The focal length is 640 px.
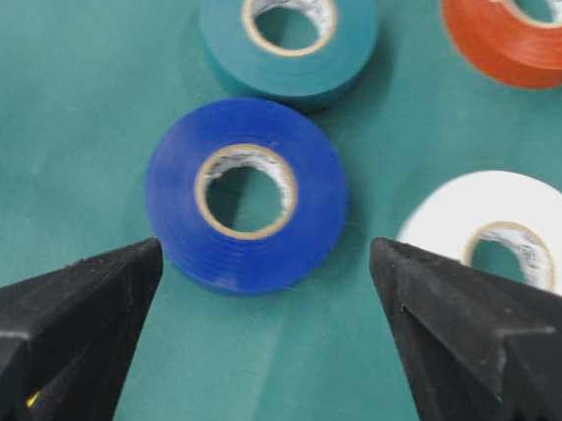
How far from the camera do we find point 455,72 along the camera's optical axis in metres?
0.279

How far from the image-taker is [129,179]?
25.1 centimetres

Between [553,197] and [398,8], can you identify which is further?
[398,8]

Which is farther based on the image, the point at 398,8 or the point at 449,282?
the point at 398,8

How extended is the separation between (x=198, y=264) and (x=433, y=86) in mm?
128

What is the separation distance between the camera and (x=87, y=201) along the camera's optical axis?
0.810 ft

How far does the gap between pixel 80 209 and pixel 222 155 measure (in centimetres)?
5.9

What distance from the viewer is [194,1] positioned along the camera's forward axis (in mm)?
276

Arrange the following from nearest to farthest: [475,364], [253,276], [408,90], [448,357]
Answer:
[475,364] < [448,357] < [253,276] < [408,90]

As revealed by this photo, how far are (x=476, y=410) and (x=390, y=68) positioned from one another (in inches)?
7.33

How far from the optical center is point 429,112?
27.2cm

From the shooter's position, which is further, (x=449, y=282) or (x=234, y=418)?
(x=234, y=418)

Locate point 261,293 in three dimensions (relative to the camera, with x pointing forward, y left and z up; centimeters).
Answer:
(22.8, 0.7, -2.9)

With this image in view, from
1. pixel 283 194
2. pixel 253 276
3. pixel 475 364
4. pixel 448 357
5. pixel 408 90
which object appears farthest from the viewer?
pixel 408 90

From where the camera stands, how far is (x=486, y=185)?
244mm

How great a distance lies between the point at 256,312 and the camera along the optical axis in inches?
9.52

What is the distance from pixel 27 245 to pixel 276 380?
107 millimetres

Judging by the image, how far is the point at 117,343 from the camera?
12.8cm

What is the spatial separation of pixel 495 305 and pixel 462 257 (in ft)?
0.464

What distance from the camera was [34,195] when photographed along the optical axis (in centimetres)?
24.5

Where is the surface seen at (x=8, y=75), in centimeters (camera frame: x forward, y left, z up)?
(25.8, 11.0, 5.4)

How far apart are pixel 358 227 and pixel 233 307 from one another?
0.193ft

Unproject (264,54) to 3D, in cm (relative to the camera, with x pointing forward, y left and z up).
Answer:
(25.3, 0.6, 6.1)
